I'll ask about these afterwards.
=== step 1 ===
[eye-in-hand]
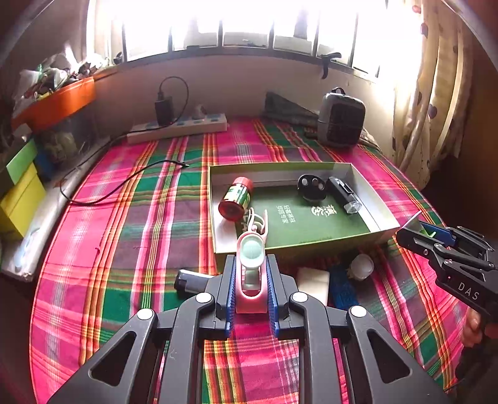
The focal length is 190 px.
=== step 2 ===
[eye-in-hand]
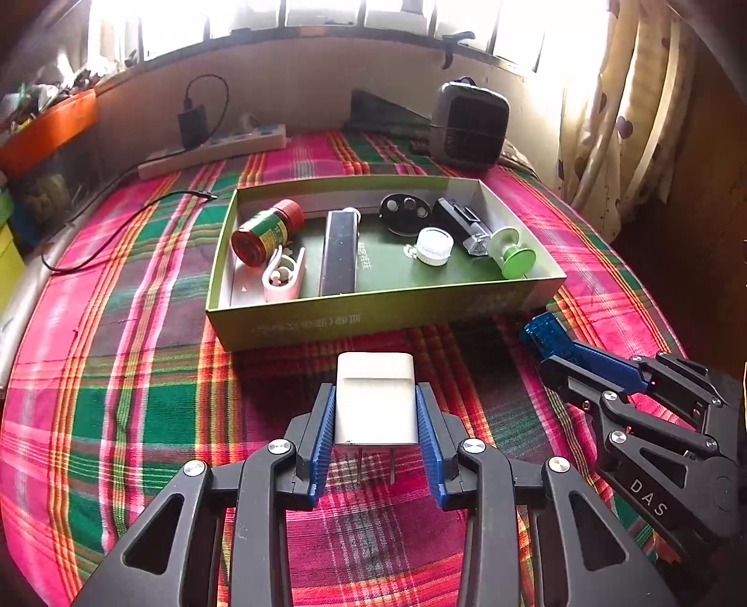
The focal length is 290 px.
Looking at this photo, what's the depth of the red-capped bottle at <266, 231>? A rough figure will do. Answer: 0.18 meters
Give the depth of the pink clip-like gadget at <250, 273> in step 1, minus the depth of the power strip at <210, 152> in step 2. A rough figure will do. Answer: -0.23 meters
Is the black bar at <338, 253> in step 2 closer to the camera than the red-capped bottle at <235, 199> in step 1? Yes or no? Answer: yes
